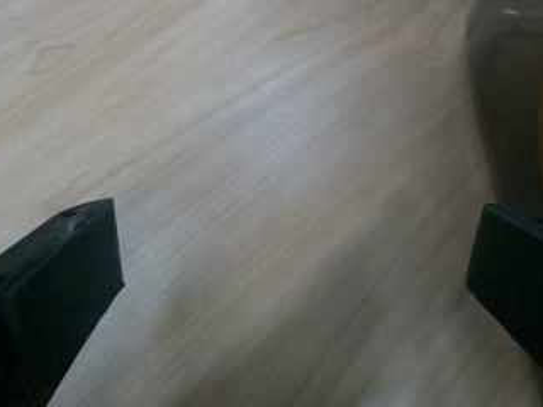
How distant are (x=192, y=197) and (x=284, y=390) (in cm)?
7.1

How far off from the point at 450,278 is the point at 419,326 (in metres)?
0.021

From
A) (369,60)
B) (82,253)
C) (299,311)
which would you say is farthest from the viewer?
(369,60)

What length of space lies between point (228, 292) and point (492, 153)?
11.8 centimetres

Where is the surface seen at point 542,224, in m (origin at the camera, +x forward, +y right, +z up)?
(0.078, 0.056, -0.004)

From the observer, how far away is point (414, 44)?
0.550 feet

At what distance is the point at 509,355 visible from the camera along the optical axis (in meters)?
0.122

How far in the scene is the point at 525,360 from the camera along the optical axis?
0.401 feet

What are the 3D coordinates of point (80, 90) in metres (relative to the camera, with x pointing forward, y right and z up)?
(0.146, -0.078, 0.046)

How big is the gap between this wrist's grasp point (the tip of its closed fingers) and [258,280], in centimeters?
2.4

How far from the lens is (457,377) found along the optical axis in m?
0.119

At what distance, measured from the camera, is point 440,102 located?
0.515ft

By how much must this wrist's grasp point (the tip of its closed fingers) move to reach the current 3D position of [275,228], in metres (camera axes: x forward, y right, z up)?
(0.018, -0.004, -0.001)

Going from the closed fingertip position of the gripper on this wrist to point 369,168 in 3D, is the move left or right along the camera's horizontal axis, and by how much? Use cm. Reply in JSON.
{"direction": "right", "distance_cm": 3.2}

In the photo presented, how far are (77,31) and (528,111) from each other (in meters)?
0.197

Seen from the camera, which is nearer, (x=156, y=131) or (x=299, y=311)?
(x=299, y=311)

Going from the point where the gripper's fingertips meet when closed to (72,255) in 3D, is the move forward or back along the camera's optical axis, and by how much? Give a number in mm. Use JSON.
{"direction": "back", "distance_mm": 42}

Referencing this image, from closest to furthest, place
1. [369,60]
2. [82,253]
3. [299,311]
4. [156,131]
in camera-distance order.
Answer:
1. [82,253]
2. [299,311]
3. [156,131]
4. [369,60]

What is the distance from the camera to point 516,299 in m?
0.079

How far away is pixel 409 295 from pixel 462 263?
2.4 centimetres

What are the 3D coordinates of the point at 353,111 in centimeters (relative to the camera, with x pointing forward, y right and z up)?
(15.2, 3.4, 3.8)

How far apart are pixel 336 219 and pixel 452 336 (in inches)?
2.12

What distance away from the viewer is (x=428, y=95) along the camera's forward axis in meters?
0.158

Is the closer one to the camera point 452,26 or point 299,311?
point 299,311

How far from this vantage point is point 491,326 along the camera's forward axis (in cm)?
12.5

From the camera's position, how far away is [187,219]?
0.130 meters

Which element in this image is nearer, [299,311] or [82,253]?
[82,253]
